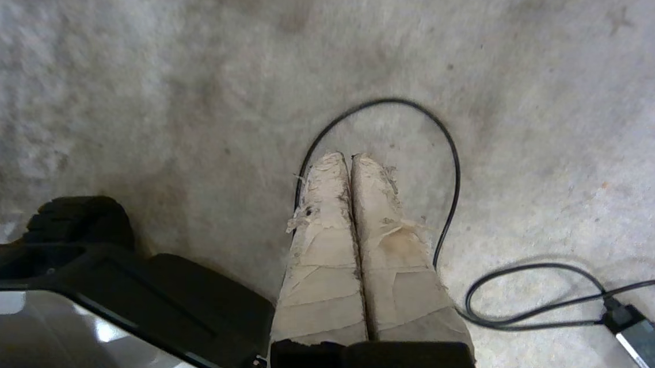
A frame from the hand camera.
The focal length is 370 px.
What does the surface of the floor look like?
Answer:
The floor is grey and mottled, with darker stains and blotches.
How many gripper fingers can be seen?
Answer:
There are two gripper fingers.
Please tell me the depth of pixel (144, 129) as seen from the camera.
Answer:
47.0cm.
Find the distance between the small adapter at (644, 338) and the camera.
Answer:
51.0cm.
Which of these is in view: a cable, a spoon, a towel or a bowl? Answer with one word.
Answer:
Cable
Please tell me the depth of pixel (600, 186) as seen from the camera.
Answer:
47.7cm.
